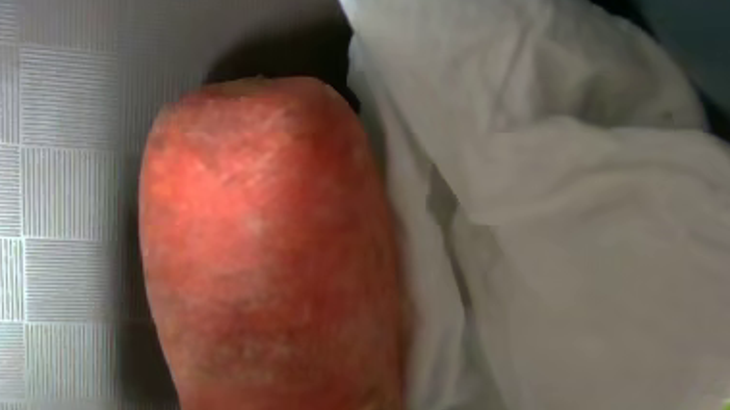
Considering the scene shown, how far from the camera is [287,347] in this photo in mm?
65

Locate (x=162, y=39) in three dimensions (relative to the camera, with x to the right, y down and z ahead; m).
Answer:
(-0.025, -0.021, 0.077)

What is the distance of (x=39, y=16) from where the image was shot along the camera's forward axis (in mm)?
72

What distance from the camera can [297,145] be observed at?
0.204 ft

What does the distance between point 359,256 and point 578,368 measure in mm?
34

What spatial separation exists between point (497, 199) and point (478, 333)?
19mm

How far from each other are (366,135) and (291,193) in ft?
0.044

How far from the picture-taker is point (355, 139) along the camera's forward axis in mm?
67

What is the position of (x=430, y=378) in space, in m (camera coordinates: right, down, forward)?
(0.008, 0.023, 0.082)

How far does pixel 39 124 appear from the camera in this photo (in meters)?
0.075

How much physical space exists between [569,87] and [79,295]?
0.222ft

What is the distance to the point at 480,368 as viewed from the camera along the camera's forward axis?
85 millimetres

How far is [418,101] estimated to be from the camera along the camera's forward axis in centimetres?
7.3

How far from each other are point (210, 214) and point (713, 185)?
57mm

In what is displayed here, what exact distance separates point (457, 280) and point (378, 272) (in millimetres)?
15

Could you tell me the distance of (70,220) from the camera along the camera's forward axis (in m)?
0.079

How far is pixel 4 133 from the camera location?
7.4 cm

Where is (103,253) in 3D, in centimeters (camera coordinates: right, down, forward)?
(-3.6, 0.6, 8.2)
